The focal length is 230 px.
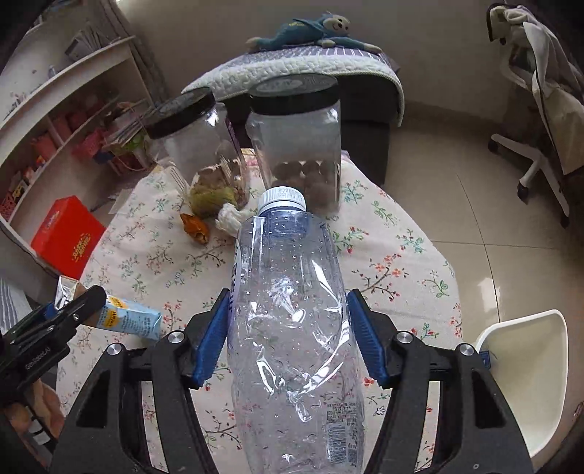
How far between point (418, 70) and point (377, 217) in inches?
38.64

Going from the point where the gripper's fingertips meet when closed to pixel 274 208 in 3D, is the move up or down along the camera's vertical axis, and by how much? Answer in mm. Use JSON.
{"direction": "up", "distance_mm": 55}

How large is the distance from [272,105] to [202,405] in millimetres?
311

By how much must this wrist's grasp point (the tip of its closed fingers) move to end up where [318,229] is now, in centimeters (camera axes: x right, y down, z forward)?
(1.4, -4.2, 0.2)

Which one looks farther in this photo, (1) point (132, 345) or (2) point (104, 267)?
(2) point (104, 267)

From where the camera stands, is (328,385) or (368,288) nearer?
(328,385)

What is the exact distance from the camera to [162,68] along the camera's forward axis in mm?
834

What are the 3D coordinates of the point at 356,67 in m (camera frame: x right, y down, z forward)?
(0.130, -0.350, 0.350)

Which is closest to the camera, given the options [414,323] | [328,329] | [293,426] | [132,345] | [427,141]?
[293,426]

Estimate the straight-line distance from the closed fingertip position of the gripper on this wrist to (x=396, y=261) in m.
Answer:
0.162

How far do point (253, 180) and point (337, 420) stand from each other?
1.105ft

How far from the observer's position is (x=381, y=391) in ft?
0.538

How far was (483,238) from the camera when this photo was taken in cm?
49.7

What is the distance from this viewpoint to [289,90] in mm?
184

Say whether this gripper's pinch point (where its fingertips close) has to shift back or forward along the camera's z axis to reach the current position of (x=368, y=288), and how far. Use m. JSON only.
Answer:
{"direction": "forward", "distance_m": 0.097}

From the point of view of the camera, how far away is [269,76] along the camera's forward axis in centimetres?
41.2

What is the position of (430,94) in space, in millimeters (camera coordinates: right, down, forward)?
(676, -706, 779)

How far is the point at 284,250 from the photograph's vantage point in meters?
0.119

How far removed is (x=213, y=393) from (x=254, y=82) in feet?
1.887

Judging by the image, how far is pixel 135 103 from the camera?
807mm

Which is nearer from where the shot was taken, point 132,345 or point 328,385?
point 328,385

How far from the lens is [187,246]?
295 millimetres

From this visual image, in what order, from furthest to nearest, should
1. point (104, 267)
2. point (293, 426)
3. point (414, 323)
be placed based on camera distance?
point (104, 267), point (414, 323), point (293, 426)

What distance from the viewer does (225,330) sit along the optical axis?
0.100 m

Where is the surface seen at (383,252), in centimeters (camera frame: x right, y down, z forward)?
(10.7, 1.7, 24.9)

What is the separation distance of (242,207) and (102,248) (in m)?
0.326

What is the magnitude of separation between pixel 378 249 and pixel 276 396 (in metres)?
0.213
